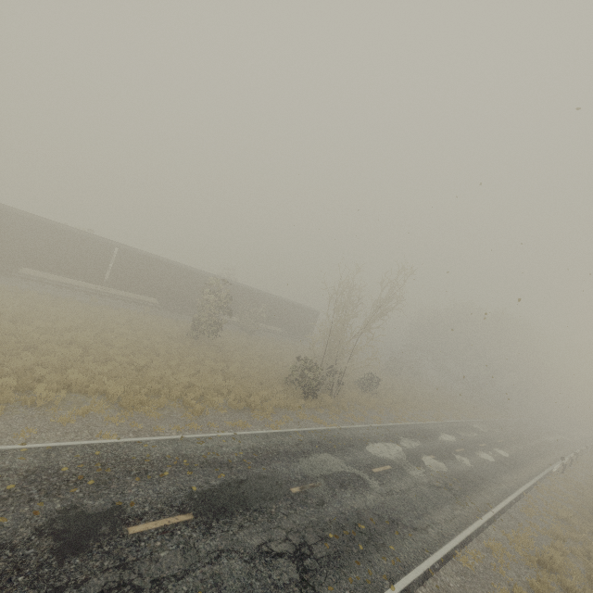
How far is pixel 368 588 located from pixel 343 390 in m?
17.8

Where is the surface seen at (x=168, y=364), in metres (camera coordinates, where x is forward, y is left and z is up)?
(17.72, 7.67, -4.07)

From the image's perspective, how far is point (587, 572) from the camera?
38.5ft

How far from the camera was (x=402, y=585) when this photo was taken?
317 inches

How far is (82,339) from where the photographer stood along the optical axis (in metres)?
16.2

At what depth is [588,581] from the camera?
453 inches

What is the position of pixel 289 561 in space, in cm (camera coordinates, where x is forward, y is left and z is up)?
(745, 17, -665)

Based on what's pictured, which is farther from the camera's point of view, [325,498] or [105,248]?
[105,248]

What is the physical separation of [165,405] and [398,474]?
1120cm

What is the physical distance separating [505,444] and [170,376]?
2907cm

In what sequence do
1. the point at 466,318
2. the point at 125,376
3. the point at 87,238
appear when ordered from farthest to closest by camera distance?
the point at 466,318
the point at 87,238
the point at 125,376

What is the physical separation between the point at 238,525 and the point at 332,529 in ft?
9.85

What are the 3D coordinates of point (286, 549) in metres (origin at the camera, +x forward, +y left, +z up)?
(7.73, 0.25, -6.60)

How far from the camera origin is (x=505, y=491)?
1658 centimetres

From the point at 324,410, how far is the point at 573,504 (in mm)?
16400

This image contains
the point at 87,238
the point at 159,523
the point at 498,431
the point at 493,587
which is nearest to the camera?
the point at 159,523

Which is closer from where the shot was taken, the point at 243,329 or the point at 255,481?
the point at 255,481

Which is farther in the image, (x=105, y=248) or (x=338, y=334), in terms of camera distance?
(x=105, y=248)

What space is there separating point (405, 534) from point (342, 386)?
16.2 m

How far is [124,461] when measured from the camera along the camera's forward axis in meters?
8.77
